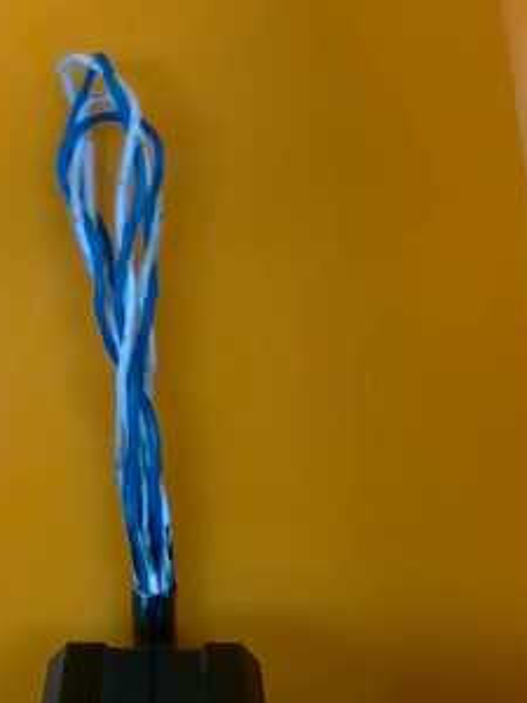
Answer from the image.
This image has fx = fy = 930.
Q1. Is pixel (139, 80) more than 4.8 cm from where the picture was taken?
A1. yep

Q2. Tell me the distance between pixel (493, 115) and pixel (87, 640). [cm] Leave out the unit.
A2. 7.7

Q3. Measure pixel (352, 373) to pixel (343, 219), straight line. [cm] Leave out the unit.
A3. 1.8

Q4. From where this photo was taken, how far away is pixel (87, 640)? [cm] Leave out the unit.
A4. 11.0

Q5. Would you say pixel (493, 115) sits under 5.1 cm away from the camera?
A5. nope

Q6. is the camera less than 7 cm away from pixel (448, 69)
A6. nope

